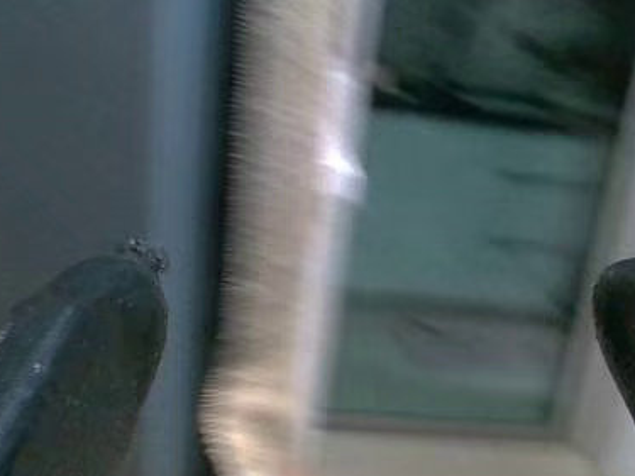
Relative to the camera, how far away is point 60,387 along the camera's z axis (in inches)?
2.67

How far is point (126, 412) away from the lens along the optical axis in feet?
0.28

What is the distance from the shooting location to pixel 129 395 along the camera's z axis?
0.09m

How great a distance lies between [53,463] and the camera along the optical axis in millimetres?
67

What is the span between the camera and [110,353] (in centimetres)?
7.9

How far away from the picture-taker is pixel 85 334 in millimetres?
74

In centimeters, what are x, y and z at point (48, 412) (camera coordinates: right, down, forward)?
(-2.6, 1.7, 6.6)

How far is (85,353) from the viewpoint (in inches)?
2.89

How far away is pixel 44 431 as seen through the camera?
0.213 feet

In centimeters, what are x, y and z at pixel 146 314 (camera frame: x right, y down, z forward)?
(-2.2, 1.0, 9.0)

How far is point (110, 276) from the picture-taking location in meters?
0.09
